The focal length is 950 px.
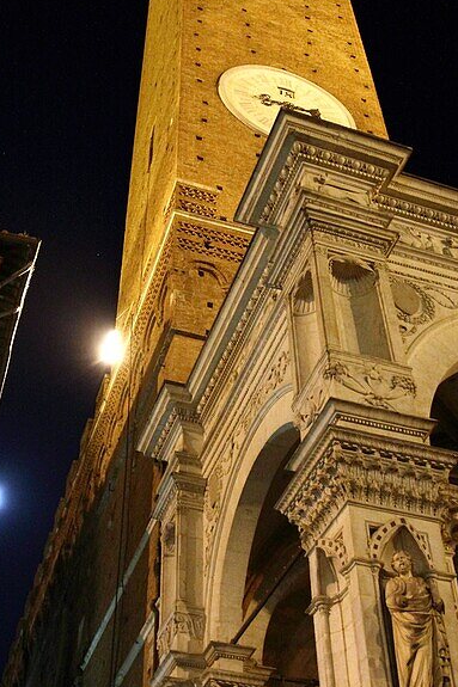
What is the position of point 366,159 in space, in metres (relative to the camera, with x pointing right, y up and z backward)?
(1.34, 1.80, -9.36)

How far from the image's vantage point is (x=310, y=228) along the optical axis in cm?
868

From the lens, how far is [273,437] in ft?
29.7

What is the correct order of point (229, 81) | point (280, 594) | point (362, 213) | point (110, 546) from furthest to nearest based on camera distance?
1. point (229, 81)
2. point (110, 546)
3. point (280, 594)
4. point (362, 213)

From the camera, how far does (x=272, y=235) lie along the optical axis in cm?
942

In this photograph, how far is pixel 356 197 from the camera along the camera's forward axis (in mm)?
9182

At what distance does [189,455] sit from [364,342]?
3.73 meters

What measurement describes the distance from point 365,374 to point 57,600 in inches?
557

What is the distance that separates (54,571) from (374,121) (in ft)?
39.0

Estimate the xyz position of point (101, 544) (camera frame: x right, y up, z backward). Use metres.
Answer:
(-2.22, -3.48, -16.44)

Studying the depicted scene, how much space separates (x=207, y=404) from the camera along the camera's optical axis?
37.0 feet

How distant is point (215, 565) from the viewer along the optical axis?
9.95m

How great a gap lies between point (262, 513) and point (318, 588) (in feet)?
12.9

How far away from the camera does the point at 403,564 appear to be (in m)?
6.60

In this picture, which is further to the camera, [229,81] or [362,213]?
[229,81]

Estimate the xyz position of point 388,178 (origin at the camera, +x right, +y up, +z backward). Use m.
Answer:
(1.56, 1.62, -9.43)

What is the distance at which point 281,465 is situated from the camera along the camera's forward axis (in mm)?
9963

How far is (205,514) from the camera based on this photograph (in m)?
10.8

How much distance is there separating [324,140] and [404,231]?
1.27 m

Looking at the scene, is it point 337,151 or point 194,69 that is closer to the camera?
point 337,151

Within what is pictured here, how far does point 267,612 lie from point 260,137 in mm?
10814

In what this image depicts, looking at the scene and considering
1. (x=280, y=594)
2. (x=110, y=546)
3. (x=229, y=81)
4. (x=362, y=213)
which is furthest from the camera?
(x=229, y=81)

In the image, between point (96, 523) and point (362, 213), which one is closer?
point (362, 213)
